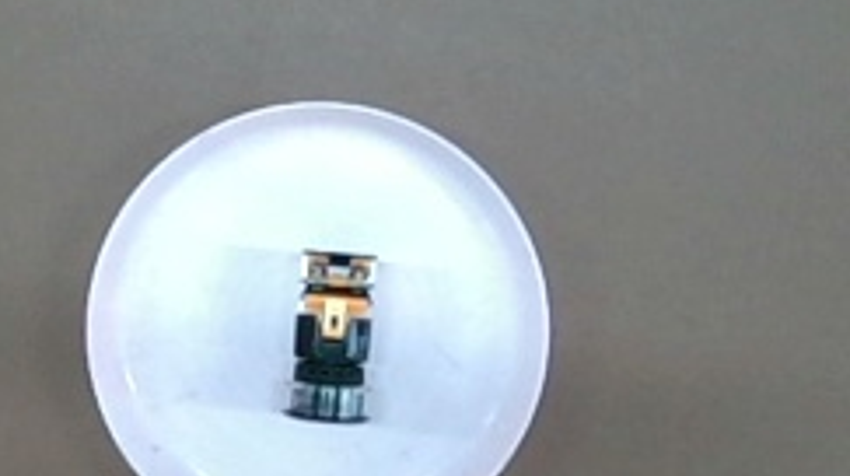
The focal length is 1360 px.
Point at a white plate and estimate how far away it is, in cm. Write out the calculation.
Position in the image: (194, 285)
Edges: (89, 330), (547, 330)
Span in pixels = 547 - 89 = 458 px
Actual span ~ 18.4 cm
Depth = focal length * actual span / span in pixels = 1360 * 18.4 / 458 = 54.6 cm
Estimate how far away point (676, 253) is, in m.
0.546
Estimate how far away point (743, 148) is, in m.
0.537
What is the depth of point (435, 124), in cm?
54.4
